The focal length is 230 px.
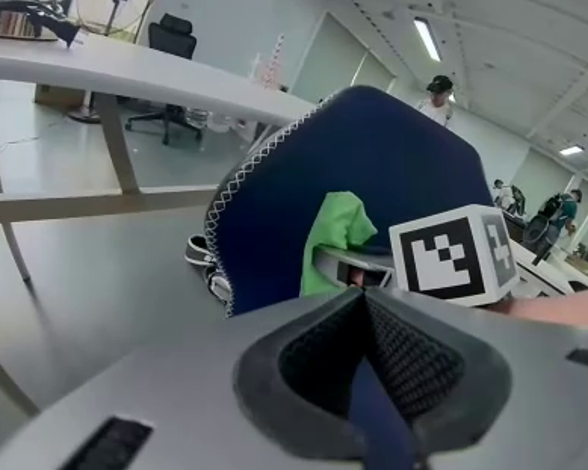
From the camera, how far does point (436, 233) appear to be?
0.459ft

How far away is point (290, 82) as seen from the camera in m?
3.224

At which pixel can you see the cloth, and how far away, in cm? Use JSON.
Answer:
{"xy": [334, 238], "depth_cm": 25.9}

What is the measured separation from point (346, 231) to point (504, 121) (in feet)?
18.902

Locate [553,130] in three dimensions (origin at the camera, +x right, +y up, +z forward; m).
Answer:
(5.065, 1.779, 2.310)

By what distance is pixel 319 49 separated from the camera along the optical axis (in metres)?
3.020

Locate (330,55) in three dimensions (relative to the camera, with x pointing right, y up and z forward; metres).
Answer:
(0.491, 3.155, 3.205)

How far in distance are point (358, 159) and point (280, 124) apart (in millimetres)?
114

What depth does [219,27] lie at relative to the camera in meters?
2.127

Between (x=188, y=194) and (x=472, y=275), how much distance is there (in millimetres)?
618

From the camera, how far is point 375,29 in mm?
3122

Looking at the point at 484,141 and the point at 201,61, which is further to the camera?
the point at 484,141

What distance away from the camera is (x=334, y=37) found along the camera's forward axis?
298.2 cm

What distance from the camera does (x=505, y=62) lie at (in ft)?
5.722

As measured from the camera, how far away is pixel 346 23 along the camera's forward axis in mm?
2827

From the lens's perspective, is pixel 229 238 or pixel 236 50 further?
pixel 236 50

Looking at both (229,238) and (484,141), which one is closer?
(229,238)

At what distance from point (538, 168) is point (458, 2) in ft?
14.122
